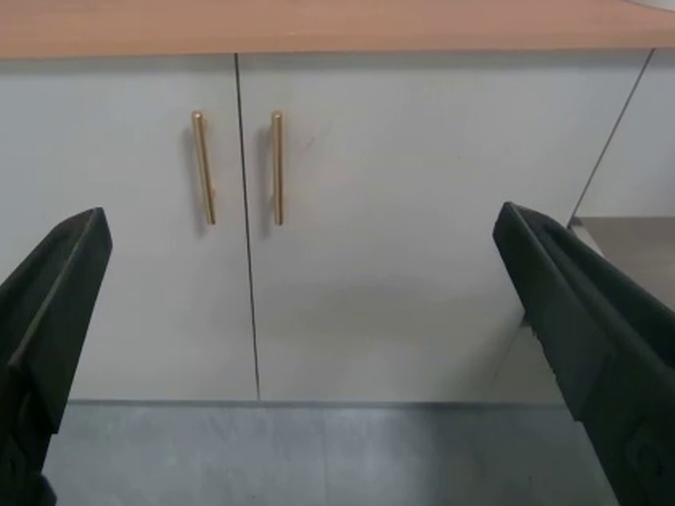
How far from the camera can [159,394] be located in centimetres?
94.5

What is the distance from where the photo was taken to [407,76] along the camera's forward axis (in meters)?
0.535

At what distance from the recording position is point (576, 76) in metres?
0.558

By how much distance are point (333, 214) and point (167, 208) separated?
20.6cm

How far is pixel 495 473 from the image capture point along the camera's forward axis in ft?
3.436

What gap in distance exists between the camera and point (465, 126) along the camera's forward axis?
1.924ft

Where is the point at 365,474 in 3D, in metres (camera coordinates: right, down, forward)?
(0.048, 0.426, 1.028)

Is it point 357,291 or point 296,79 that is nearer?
point 296,79

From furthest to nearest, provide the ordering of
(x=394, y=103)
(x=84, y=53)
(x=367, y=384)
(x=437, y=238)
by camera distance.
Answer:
1. (x=367, y=384)
2. (x=437, y=238)
3. (x=394, y=103)
4. (x=84, y=53)

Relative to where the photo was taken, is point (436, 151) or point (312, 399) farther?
point (312, 399)

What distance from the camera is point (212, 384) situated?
36.89 inches

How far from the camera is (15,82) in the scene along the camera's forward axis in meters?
0.491

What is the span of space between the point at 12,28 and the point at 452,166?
49.2 cm

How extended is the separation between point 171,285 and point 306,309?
204mm

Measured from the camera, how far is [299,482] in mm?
1003

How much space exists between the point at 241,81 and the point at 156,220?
226 millimetres

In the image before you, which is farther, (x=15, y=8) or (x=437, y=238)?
(x=437, y=238)

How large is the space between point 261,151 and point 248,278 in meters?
0.219

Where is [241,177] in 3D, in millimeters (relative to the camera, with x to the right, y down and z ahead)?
(-115, -89, 605)

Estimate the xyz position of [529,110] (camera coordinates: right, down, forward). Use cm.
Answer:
(19.8, -15.1, 58.1)

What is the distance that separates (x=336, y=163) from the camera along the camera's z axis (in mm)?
605

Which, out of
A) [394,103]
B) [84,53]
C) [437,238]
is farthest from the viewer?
[437,238]

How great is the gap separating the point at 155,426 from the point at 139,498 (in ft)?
0.478
